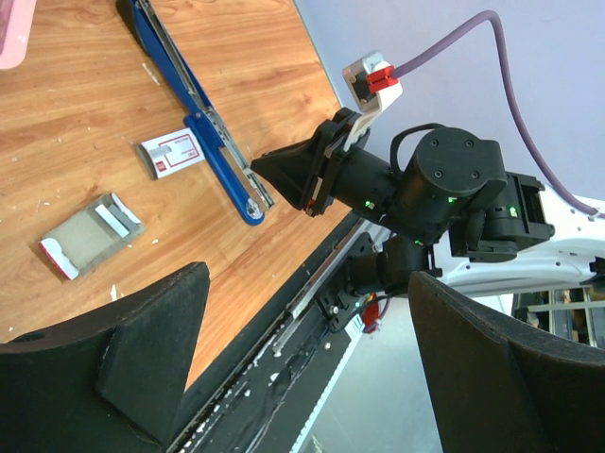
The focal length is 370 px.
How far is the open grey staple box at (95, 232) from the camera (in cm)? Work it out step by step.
Physical size ≈ 7.5 cm
Endpoints: (53, 262), (128, 210)
Size in pixels = √((128 - 53)² + (262 - 210)²) = 91 px
Distance = focal length · physical size / size in pixels = 370 · 7.5 / 91 = 30.5 cm
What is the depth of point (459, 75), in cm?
68.0
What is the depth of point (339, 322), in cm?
55.5
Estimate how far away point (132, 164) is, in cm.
36.5
